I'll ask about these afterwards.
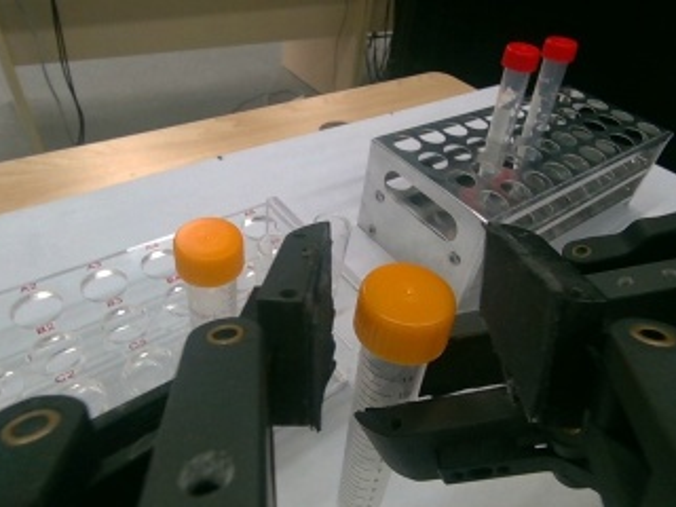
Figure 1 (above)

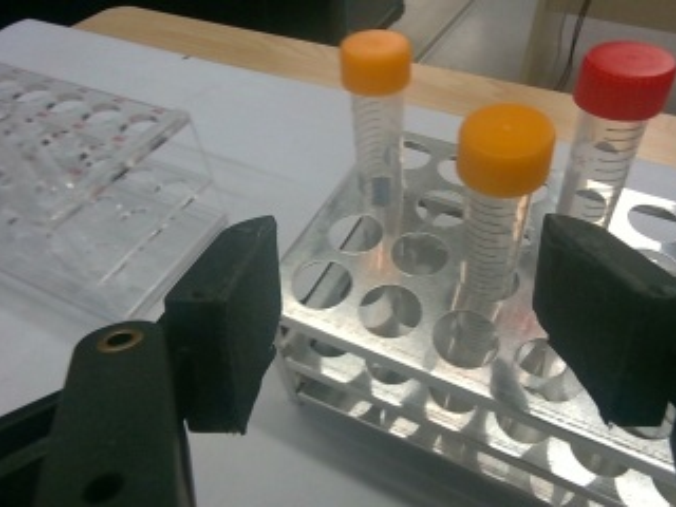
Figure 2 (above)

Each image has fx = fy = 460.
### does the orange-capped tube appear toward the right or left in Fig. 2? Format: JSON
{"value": "right"}

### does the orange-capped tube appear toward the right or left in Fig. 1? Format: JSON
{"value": "left"}

